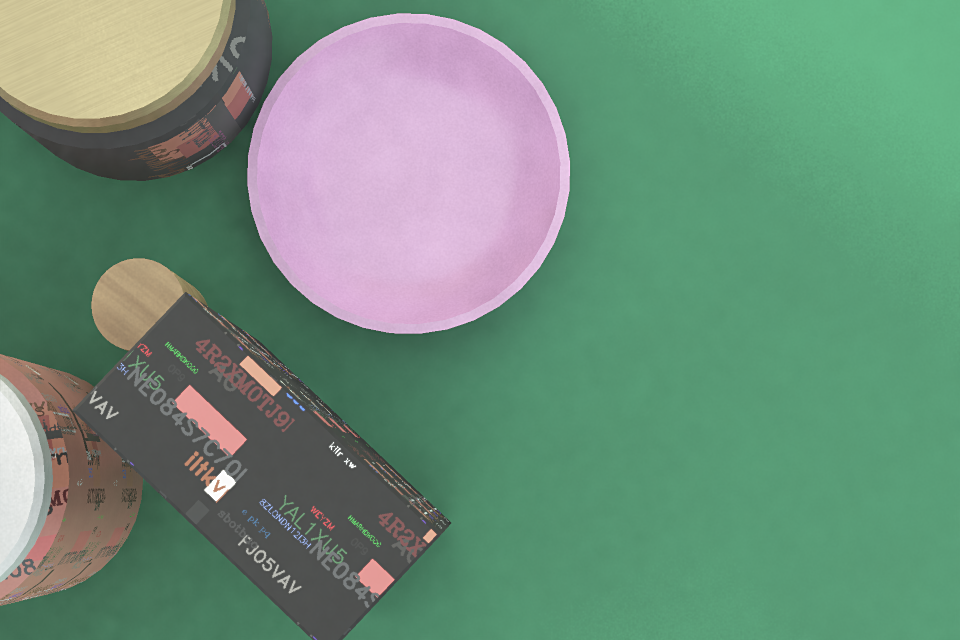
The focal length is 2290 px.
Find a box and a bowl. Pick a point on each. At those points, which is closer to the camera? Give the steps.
Box: at (262, 468), depth ≈ 53.9 cm
Bowl: at (408, 173), depth ≈ 72.3 cm
Compare the depths: 53.9 < 72.3
Closer to the camera: box
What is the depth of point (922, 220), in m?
0.72
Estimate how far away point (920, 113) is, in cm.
72.8
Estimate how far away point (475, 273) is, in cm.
71.6
